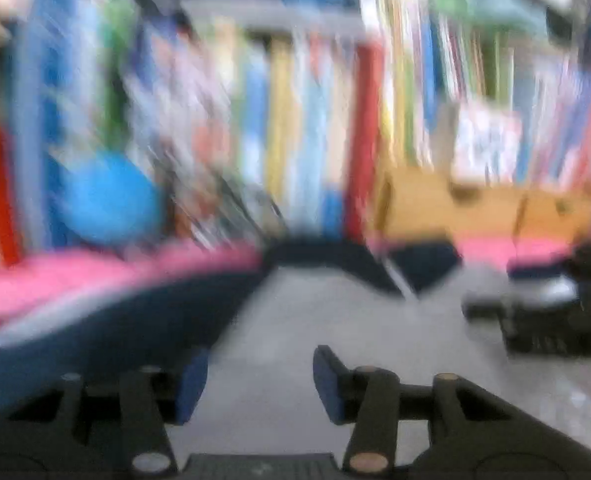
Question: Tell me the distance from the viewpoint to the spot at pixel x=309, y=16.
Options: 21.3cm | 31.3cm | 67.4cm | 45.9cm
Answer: 31.3cm

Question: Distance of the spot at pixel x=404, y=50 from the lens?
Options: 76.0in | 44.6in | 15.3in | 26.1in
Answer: 15.3in

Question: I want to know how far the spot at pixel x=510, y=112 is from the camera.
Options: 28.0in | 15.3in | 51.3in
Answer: 15.3in

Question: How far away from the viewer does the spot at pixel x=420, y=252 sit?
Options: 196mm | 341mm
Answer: 341mm

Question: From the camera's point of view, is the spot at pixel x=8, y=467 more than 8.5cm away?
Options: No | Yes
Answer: No

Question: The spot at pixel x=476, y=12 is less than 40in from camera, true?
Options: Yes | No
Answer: Yes

